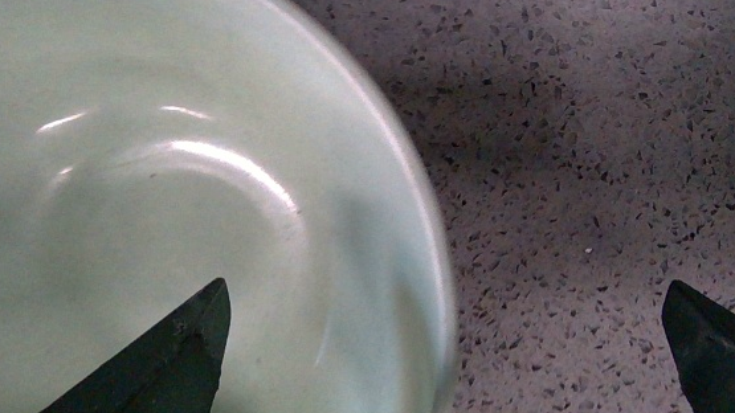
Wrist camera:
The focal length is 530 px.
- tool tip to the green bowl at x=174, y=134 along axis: 1.6 in.
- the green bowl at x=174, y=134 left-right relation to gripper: Left.
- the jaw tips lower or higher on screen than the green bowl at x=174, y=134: Lower.
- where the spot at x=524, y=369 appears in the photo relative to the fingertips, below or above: Below.
